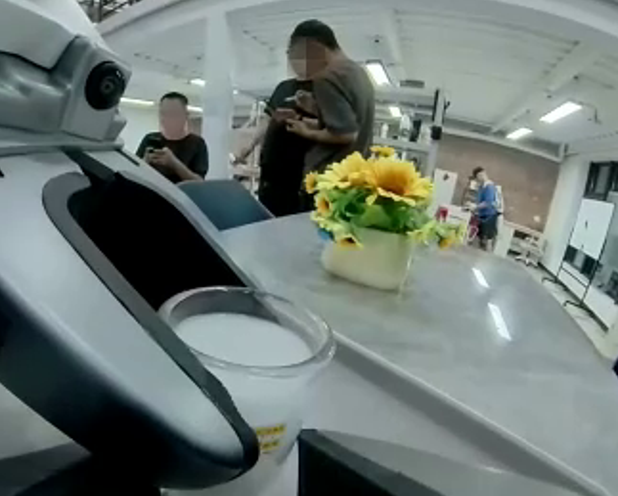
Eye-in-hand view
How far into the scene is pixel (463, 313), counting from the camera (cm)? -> That's 38.5 centimeters.
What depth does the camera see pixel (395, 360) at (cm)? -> Somewhere near 25.2 centimeters.
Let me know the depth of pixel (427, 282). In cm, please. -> 47.5 centimeters, roughly.
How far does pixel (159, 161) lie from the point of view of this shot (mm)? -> It's 1494 millimeters away.
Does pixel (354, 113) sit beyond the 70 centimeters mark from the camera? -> yes
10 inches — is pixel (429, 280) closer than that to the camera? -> no
